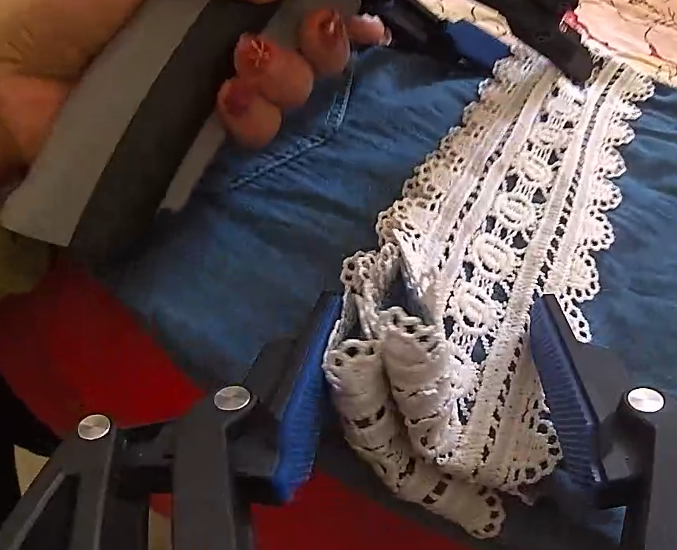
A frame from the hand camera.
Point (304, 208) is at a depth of 16.2 centimetres.
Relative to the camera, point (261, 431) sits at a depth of 8.0 centimetres.
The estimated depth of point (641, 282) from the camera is 12.1 centimetres.
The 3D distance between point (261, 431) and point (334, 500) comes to 6.0 centimetres.
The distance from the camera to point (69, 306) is 16.4 centimetres.
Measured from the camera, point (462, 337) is 11.8 centimetres away.
